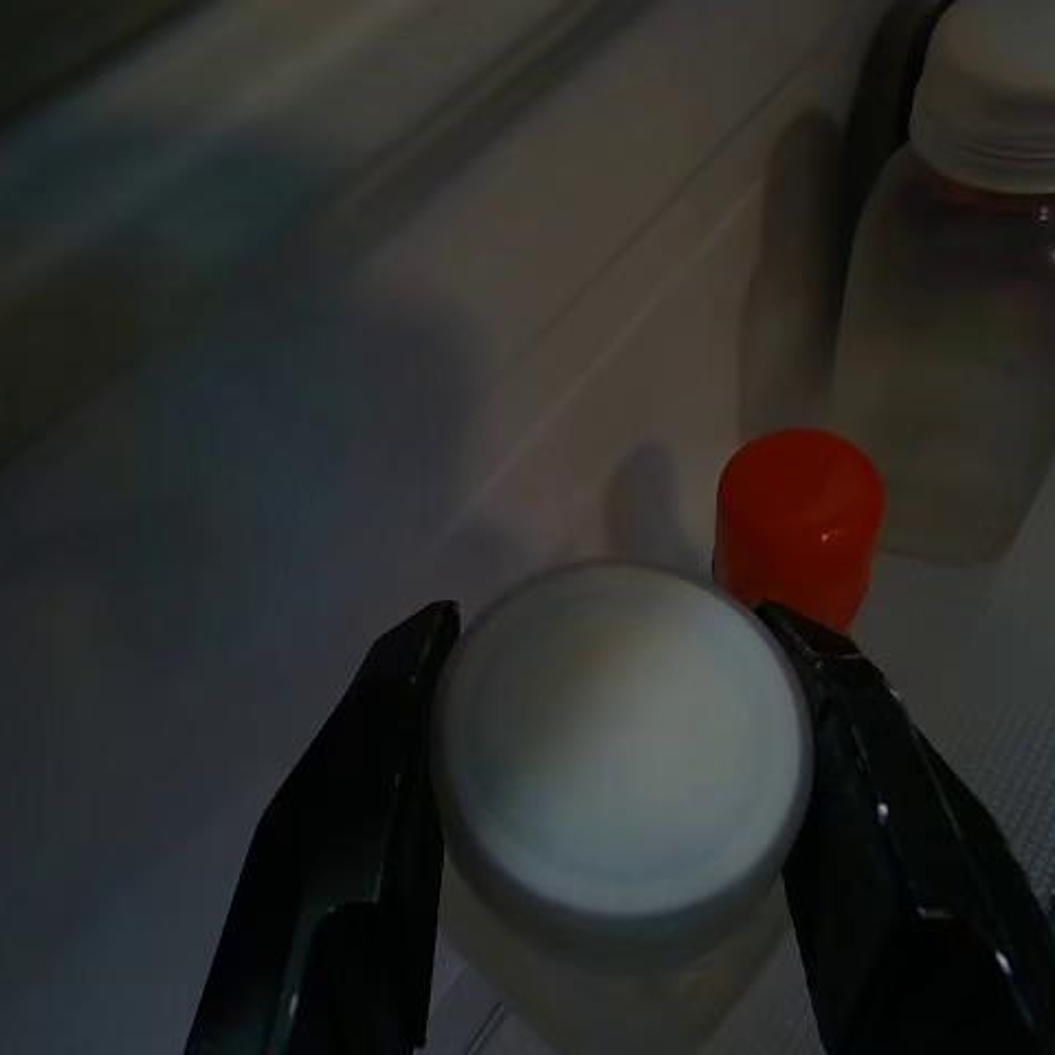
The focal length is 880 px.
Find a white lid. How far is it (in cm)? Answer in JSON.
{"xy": [623, 741], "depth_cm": 7.9}
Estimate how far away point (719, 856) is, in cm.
7.4
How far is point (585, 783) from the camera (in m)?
0.077
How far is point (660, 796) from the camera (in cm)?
7.7
